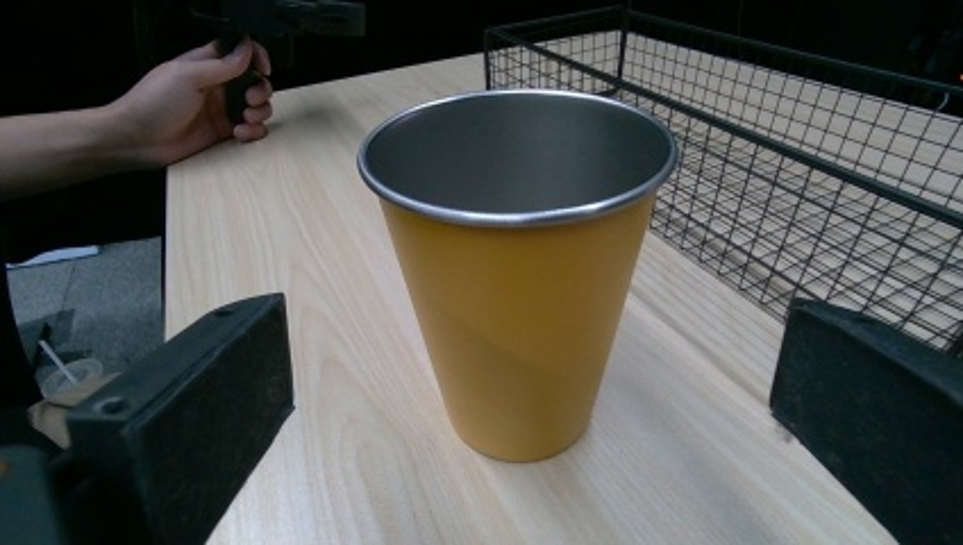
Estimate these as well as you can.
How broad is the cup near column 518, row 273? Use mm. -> approx. 71mm
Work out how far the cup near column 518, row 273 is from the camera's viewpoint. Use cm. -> approx. 11.7cm
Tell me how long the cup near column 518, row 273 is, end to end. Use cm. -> approx. 10.7cm
